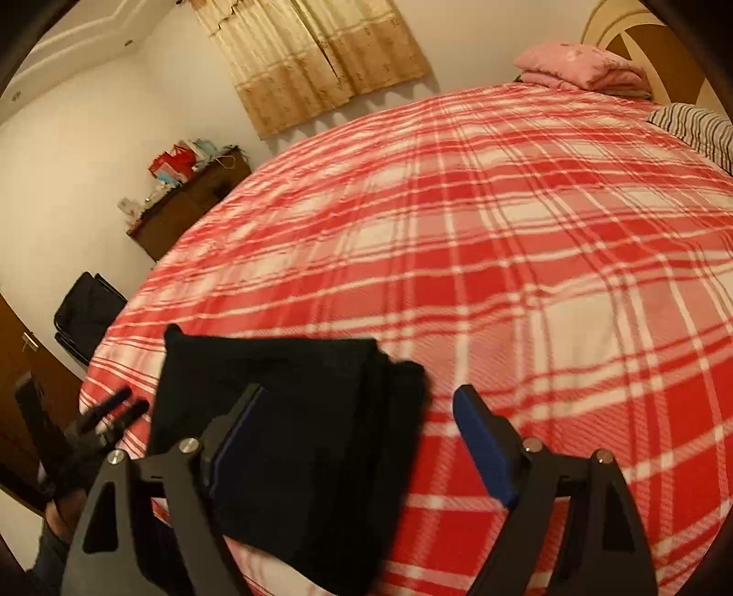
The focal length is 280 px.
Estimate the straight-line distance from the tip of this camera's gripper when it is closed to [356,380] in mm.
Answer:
29

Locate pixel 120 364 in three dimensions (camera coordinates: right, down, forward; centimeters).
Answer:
(-46.9, 10.1, 40.5)

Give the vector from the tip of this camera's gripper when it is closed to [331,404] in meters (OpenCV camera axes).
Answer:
(-0.015, 0.016, 0.028)

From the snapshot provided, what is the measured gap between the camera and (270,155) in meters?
2.246

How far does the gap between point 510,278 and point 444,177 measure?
22.0 cm

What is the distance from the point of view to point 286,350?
0.620 feet

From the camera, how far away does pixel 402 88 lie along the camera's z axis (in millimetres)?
1600

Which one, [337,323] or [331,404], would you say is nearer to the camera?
[331,404]

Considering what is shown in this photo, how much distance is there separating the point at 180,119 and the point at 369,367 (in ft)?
10.772

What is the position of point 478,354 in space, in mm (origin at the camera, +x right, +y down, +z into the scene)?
(73, 24, 157)

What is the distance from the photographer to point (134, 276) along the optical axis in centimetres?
177.4

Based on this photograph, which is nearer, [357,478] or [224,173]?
[357,478]

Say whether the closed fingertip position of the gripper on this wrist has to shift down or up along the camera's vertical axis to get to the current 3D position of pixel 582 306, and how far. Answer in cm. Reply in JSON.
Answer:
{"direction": "up", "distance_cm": 4.1}

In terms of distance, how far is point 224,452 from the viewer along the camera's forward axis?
7.2 centimetres

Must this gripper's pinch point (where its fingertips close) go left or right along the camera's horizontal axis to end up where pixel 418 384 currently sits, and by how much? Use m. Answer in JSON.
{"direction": "right", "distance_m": 0.035}

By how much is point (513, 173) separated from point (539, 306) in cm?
23.7

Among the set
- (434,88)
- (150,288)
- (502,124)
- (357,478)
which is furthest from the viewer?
(434,88)

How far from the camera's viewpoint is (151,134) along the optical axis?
1760mm

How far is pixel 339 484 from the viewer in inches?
5.09

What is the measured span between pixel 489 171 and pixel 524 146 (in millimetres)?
117

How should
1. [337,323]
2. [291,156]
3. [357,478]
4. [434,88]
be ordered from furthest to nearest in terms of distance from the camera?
[434,88] > [291,156] > [337,323] > [357,478]

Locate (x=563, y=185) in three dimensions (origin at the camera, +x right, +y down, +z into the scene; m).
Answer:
(0.233, -0.144, 0.228)

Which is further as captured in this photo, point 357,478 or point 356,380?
point 356,380

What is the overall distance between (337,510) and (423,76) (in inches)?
92.35

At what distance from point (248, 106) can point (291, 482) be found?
2.682m

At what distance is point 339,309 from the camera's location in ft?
0.787

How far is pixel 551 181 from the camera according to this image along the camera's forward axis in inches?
9.46
